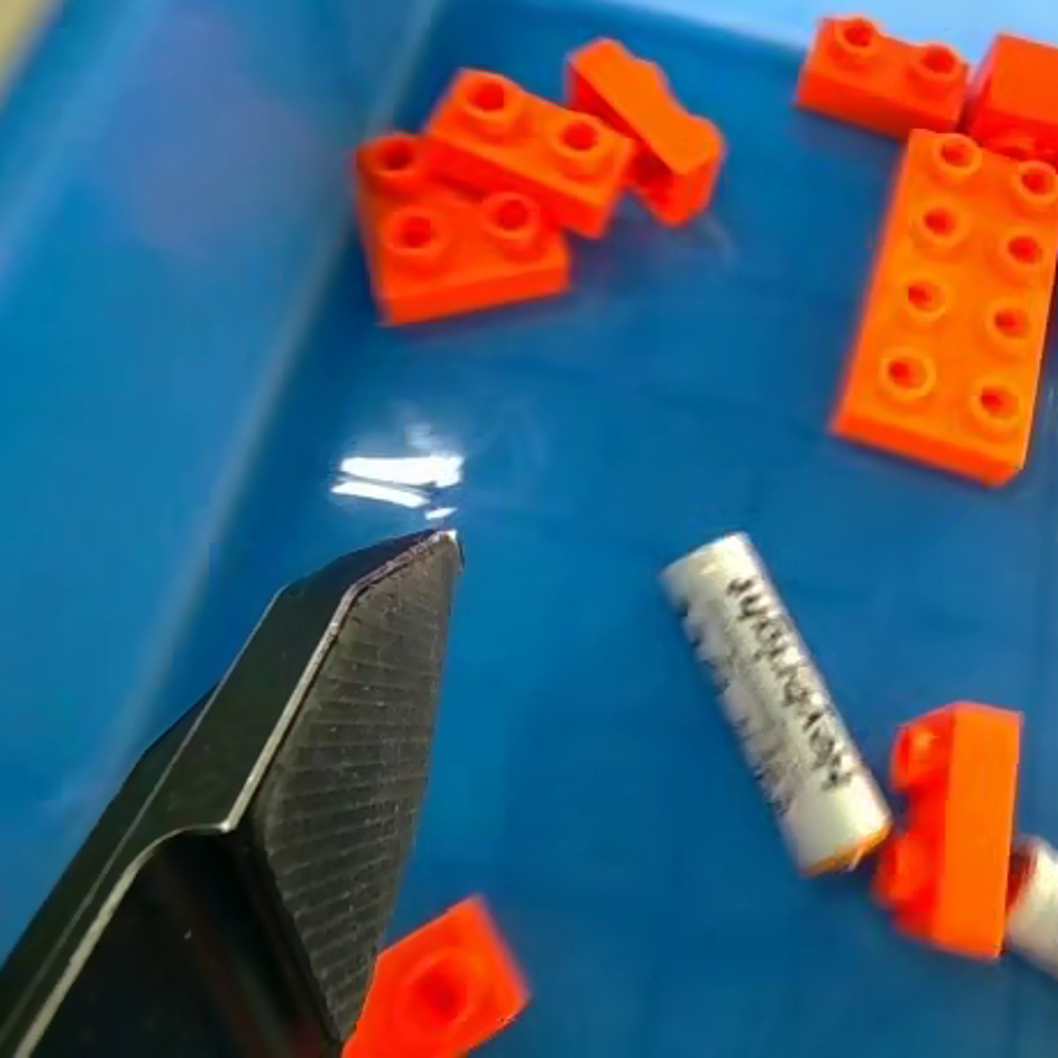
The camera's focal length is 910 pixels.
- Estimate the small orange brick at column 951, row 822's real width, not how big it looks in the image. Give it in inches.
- To grasp the small orange brick at column 951, row 822, the gripper must open about 0.6 inches.
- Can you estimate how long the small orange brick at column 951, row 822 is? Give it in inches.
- Measured along its longest side, the small orange brick at column 951, row 822 is about 1.2 inches.
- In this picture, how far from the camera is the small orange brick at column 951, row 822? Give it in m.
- The depth of the small orange brick at column 951, row 822 is 0.119 metres.
